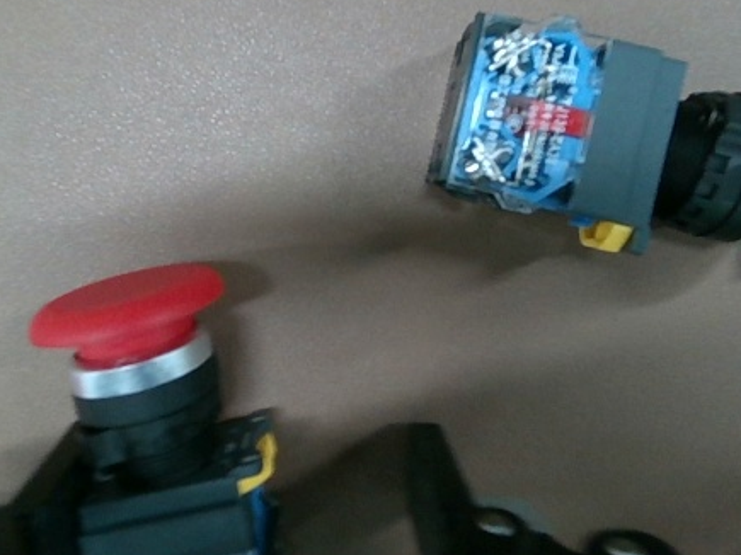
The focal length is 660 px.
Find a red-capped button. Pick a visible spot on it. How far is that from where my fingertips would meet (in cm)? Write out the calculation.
Where the fingertips would meet: at (256, 449), depth ≈ 16.4 cm
Red-capped button: at (132, 317), depth ≈ 12.7 cm
Forward = object depth - fingertip depth = 12.7 - 16.4 = -3.7 cm
Right of the fingertips ≈ -2.2 cm
Down from the fingertips ≈ -4.0 cm
Total distance = √(forward² + right² + down²) = √((-3.7)² + (-2.2)² + (-4.0)²) = 5.9 cm
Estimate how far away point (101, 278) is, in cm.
15.1
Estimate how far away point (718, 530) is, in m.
0.151
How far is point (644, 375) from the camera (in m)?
0.148
